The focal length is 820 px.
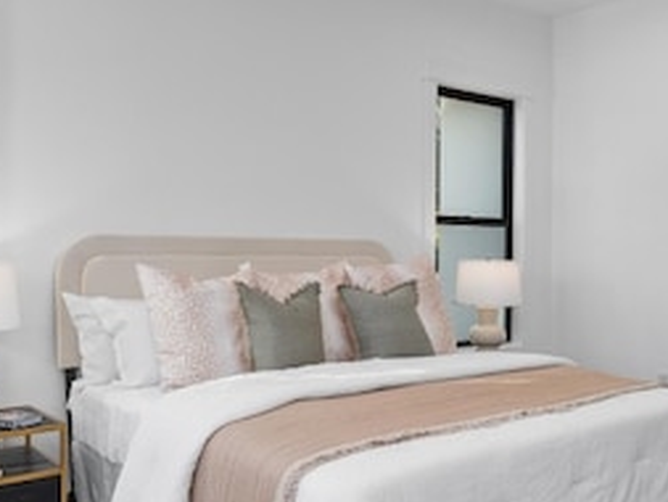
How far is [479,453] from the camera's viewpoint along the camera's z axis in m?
2.25

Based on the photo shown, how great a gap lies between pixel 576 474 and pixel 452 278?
2.91 m

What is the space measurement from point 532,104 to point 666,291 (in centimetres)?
157

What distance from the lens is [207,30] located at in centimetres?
411

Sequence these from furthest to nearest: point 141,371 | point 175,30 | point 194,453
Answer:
point 175,30, point 141,371, point 194,453

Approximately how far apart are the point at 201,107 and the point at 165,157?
0.33 meters

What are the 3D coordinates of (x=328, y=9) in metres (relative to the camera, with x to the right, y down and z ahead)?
(-0.02, -1.34, 4.57)

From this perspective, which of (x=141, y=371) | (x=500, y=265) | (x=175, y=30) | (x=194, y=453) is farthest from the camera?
(x=500, y=265)

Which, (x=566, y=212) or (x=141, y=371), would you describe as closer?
(x=141, y=371)

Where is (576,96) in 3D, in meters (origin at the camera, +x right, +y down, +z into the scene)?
(1.68, -1.06, 5.51)

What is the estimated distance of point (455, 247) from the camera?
5344 mm

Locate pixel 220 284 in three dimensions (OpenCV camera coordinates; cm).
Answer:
(-47, 14, 346)

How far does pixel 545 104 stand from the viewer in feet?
18.5

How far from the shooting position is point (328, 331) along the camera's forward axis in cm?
364

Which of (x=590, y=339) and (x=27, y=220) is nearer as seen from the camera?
(x=27, y=220)

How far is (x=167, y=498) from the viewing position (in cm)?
248

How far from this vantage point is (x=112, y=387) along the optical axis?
11.1 ft

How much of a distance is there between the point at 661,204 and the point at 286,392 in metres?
3.25

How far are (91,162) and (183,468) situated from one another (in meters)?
1.78

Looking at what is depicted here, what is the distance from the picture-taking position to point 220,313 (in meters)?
3.35

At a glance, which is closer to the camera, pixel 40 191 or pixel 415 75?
pixel 40 191

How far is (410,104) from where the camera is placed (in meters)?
4.95

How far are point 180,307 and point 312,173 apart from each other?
148 centimetres
